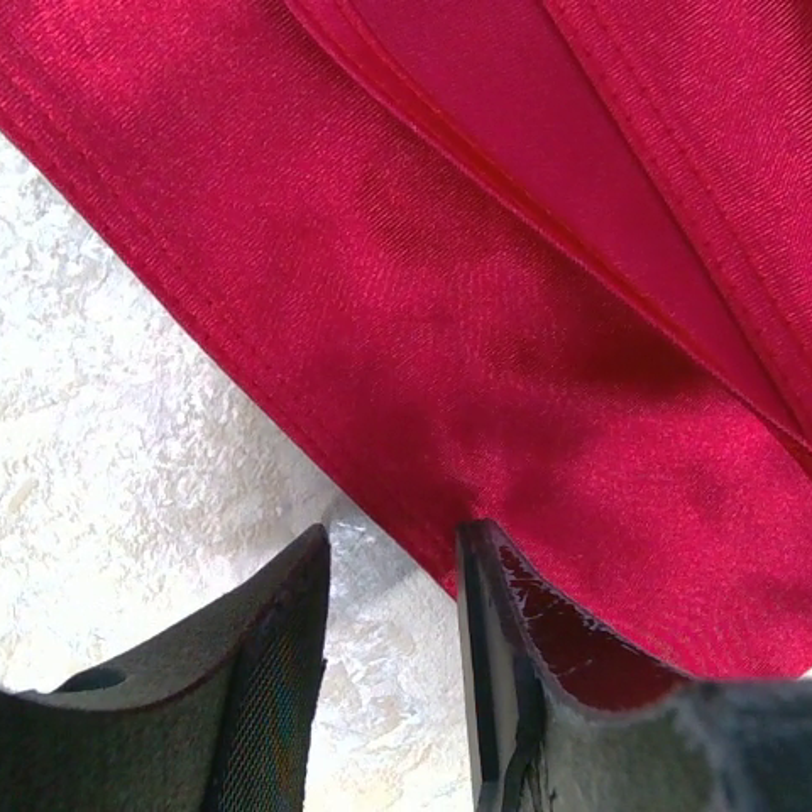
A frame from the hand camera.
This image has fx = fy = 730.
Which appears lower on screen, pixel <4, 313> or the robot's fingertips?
the robot's fingertips
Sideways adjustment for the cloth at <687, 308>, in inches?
right 2.2
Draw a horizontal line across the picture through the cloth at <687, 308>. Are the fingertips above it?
no
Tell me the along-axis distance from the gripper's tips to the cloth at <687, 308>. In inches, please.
1.1
